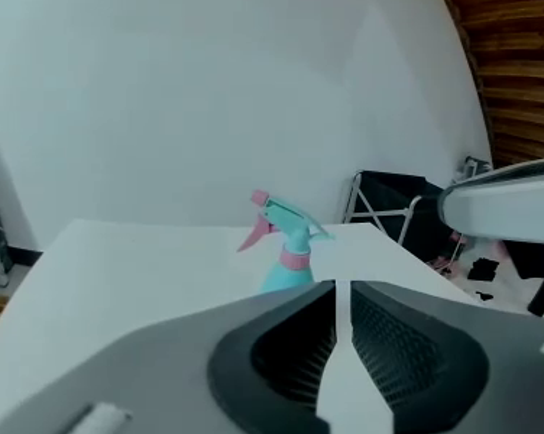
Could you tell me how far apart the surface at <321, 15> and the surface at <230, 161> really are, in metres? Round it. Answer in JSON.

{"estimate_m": 0.95}

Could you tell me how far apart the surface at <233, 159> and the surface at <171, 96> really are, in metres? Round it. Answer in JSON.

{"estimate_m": 0.43}

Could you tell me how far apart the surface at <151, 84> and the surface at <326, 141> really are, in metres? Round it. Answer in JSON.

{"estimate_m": 0.97}

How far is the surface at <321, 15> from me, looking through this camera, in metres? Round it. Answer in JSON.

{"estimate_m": 0.86}

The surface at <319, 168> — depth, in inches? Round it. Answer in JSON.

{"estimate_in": 51}

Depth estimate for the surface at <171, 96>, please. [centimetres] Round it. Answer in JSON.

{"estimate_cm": 94}

